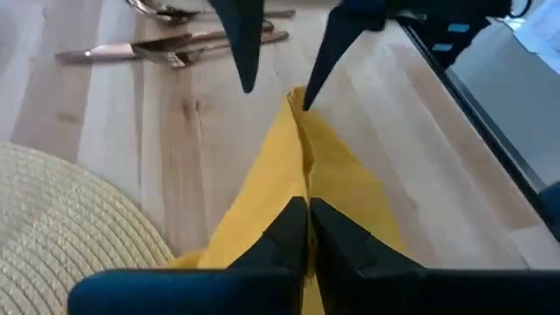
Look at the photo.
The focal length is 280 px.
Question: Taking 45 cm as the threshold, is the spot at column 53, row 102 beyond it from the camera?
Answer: nope

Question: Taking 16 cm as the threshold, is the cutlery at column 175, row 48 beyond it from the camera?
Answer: yep

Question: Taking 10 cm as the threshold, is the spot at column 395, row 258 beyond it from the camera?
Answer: nope

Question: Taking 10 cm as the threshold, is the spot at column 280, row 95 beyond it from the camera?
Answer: yep

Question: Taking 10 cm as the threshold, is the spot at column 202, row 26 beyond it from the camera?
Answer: yep

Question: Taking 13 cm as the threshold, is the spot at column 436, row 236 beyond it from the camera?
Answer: yep

